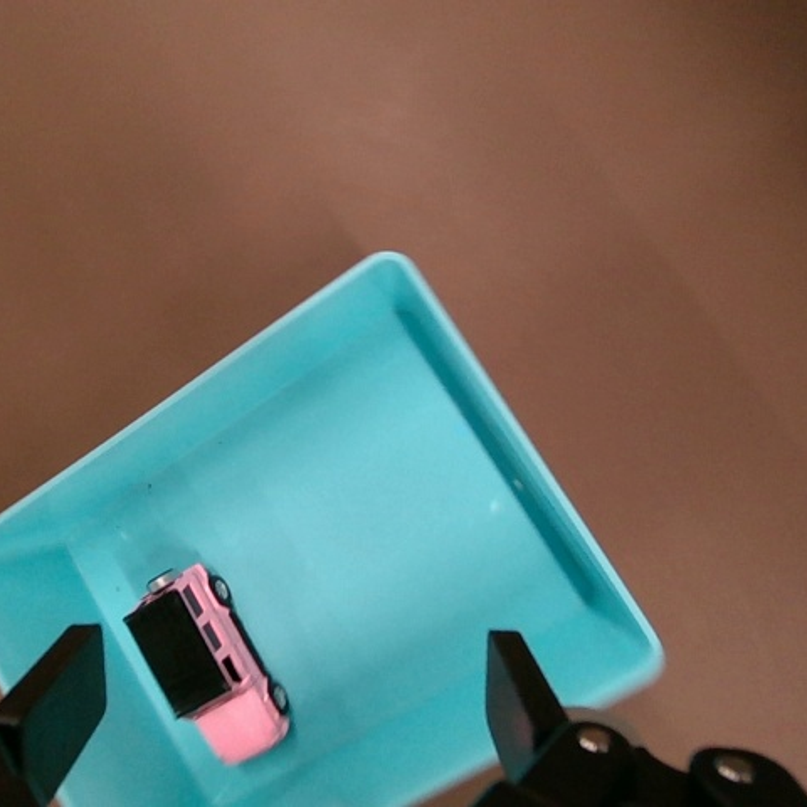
### The pink jeep toy — how wide is it in reality?
60 mm.

### I want to know how far the pink jeep toy is from the camera.
386 mm.

### At what distance from the camera does the turquoise bin appear?
398 mm.

### Can you estimate how far the pink jeep toy located at (212, 664) is from the turquoise bin located at (508, 488)?
207 mm.

